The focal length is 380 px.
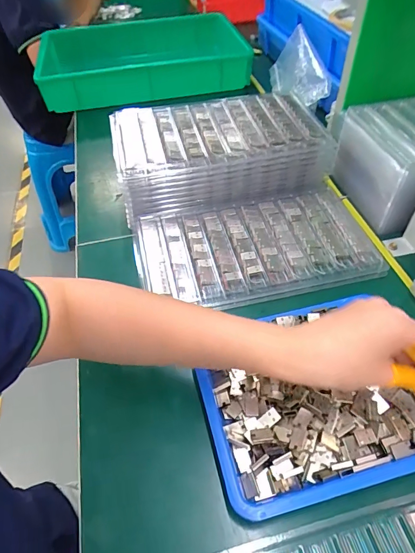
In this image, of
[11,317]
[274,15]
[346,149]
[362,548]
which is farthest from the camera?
[274,15]

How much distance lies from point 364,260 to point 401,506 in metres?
0.263

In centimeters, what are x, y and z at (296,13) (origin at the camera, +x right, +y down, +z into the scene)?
(16.6, -49.2, 71.7)

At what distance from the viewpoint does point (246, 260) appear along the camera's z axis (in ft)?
1.563

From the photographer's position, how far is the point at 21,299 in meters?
0.280

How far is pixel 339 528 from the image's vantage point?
11.94 inches

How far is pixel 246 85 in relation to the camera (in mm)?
829

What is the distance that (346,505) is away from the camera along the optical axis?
1.051 feet

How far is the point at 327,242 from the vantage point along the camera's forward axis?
49.1cm

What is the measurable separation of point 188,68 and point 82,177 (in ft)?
1.039

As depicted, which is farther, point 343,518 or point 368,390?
point 368,390

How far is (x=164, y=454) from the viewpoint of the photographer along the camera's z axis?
1.219ft

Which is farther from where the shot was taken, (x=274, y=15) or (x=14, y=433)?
(x=274, y=15)

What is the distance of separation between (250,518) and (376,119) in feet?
1.740

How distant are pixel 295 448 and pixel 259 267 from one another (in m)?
0.214

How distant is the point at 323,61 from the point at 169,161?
38.4cm

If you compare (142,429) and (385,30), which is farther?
(385,30)

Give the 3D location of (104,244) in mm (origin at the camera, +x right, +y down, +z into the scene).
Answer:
(-143, -44, 527)

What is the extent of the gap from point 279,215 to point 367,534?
371mm

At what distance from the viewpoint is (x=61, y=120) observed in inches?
45.74

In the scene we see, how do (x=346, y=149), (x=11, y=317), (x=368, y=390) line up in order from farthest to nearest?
(x=346, y=149), (x=368, y=390), (x=11, y=317)

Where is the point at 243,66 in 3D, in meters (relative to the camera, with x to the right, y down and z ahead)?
(0.073, -0.427, 0.776)

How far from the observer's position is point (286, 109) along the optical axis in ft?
1.892
